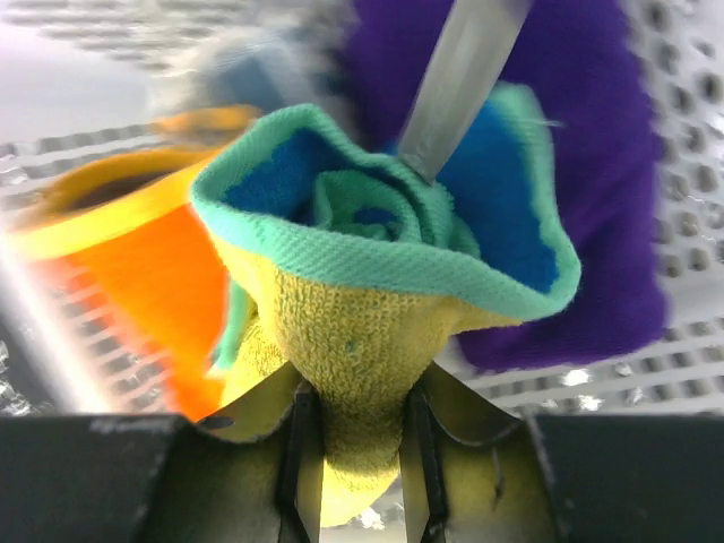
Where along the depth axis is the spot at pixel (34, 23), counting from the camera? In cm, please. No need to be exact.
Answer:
17 centimeters
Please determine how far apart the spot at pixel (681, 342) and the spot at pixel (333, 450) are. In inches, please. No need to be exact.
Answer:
6 inches
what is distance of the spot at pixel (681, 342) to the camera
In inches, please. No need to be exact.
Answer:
7 inches
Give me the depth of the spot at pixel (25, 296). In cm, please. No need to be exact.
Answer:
19 centimeters
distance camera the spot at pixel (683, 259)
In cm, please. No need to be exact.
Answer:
18 centimeters
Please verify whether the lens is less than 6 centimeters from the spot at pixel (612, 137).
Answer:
no
